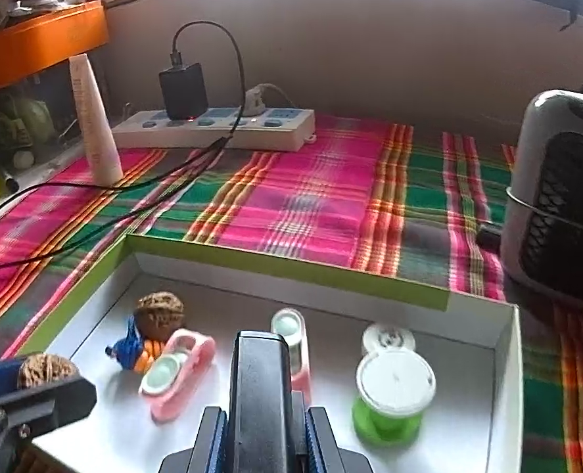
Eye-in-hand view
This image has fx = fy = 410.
I want to know how far the black bar located at [261, 423] is from the camera. Round it.

10 centimetres

How much farther than the spot at pixel [221, 315] is the spot at pixel [37, 178] from the camera? Round it.

23 centimetres

i need the depth for the tray located at [503, 403]
Round it.

16 centimetres

Camera distance of the spot at pixel [10, 96]? Round it.

46 centimetres

Is the spot at pixel [117, 21] more remote from the camera than the spot at pixel [434, 307]?

yes

From where the camera is, is the spot at pixel [402, 185] the more distant one compared to the spot at pixel [247, 41]?

no

Any idea how far the tray located at [503, 403] is from the black bar located at [261, 423]? Round it.

13 centimetres

